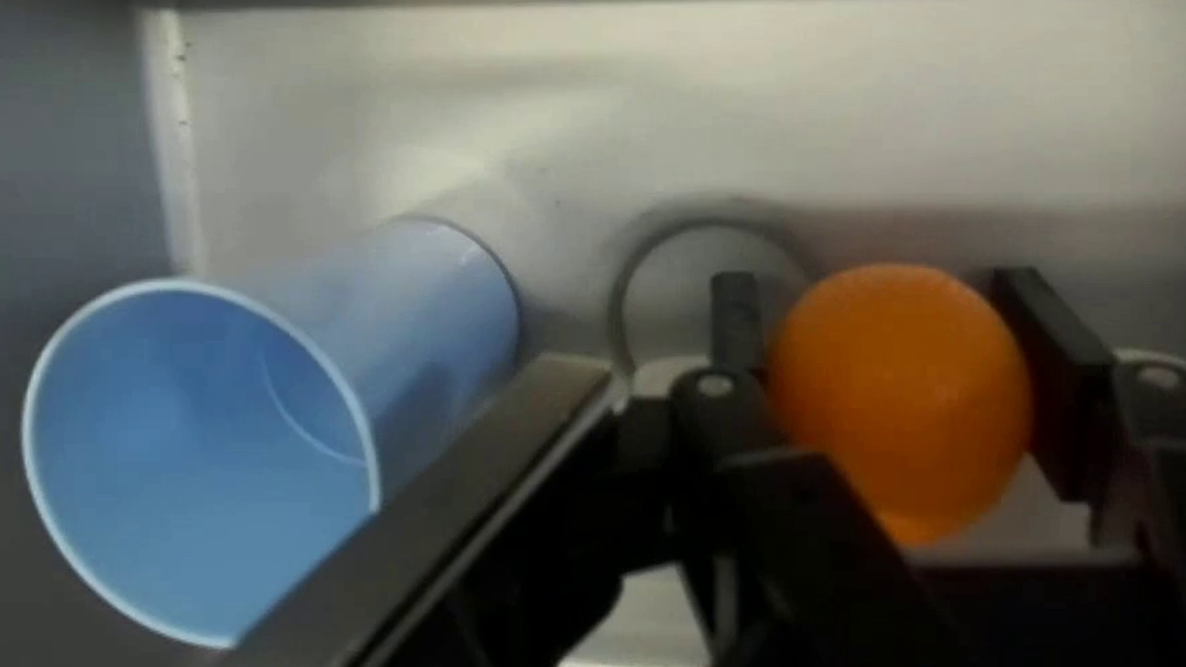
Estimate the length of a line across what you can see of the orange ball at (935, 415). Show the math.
Actual size ≈ 4.0 cm
Opposite edges: (808, 290), (1007, 486)
Apparent size = √((1007 − 808)² + (486 − 290)²) = 279 px
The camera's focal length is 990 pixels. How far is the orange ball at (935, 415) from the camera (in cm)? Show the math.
Depth = focal length × actual size / apparent size = 990 × 4.0 / 279 = 14.2 cm
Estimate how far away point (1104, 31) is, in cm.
15.6
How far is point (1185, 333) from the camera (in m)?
0.163
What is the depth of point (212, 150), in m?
0.187
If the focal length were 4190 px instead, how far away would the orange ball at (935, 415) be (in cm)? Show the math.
Depth = focal length × actual size / apparent size = 4190 × 4.0 / 279 = 60.1 cm
